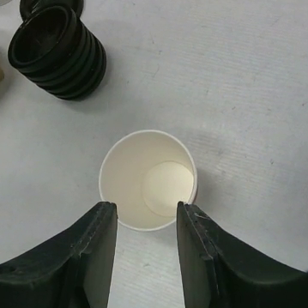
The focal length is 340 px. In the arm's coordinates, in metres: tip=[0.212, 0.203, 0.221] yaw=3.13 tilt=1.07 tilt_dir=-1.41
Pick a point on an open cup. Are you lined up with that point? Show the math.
Open cup: pixel (148, 181)
Where the gripper would land if lowered vertically: (206, 206)
Offset right in the picture ≈ -0.065 m
Offset up in the picture ≈ 0.028 m
Picture right, in the arm's axes = (cos(yaw), sin(yaw)) = (cos(3.13), sin(3.13)) = (-1.000, 0.012)
Picture up, in the arm's axes = (-sin(yaw), cos(yaw)) = (-0.012, -1.000)
Move = offset right × picture right + offset up × picture up = -0.065 × (-1.000, 0.012) + 0.028 × (-0.012, -1.000) = (0.065, -0.029) m
Target = tip + move = (0.212, 0.203) + (0.065, -0.029) = (0.277, 0.174) m
Distance to move = √(0.065² + (-0.029)²) = 0.071 m
Lined up (within 0.02 m)? 0.071 ≥ 0.02, so no
